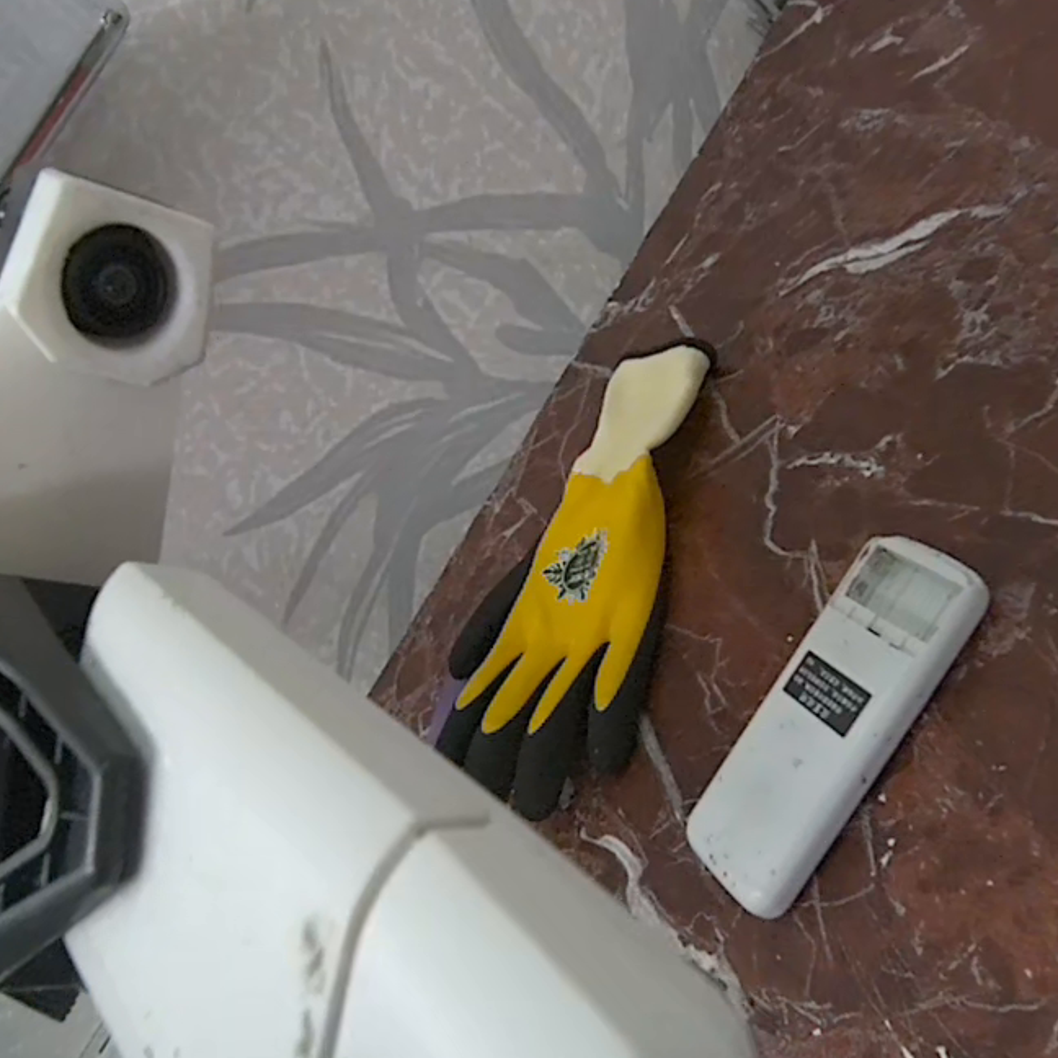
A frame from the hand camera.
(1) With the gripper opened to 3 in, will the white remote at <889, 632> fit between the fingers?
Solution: Yes
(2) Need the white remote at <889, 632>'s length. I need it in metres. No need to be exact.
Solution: 0.13 m
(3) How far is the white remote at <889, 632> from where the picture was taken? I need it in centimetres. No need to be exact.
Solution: 39 cm
